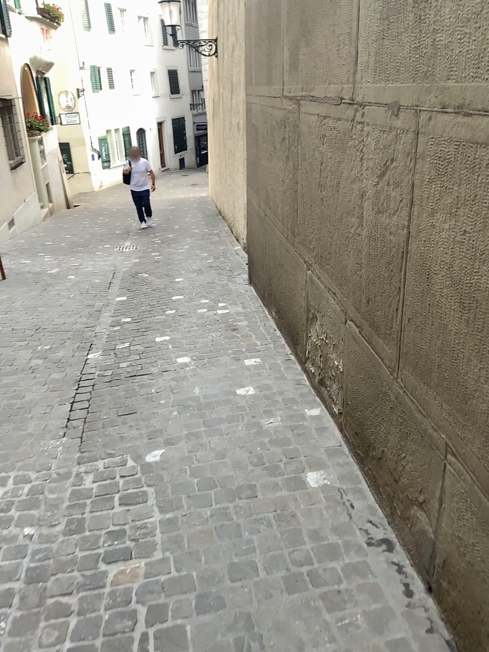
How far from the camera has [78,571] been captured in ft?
6.88

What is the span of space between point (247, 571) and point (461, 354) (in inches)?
43.2

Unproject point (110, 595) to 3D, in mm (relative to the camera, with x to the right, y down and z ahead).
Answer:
(-457, 918, 1974)

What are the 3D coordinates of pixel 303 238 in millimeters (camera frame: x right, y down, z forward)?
(348, -514, 3351)

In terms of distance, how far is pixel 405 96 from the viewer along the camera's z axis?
1.72m

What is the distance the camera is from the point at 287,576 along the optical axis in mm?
1981

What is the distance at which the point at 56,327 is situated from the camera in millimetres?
4858

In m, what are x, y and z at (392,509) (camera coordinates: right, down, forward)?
(0.56, 0.69, 2.18)

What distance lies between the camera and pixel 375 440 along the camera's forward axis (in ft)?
7.52

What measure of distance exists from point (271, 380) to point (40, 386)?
1502 millimetres

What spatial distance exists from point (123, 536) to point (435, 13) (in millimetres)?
2066

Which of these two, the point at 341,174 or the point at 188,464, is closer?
the point at 341,174

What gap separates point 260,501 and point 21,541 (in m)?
0.96

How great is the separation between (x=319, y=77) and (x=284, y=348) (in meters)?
1.92

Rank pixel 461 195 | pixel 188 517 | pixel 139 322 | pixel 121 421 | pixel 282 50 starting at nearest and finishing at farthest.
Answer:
pixel 461 195 → pixel 188 517 → pixel 121 421 → pixel 282 50 → pixel 139 322

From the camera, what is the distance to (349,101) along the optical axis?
2.27 metres

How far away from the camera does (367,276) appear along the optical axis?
7.34ft

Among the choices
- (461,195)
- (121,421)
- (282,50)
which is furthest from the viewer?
(282,50)

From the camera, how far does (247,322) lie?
4642mm

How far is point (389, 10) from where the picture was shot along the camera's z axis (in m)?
1.81

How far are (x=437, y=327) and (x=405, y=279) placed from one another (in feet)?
0.87

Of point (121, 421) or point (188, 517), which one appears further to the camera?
point (121, 421)
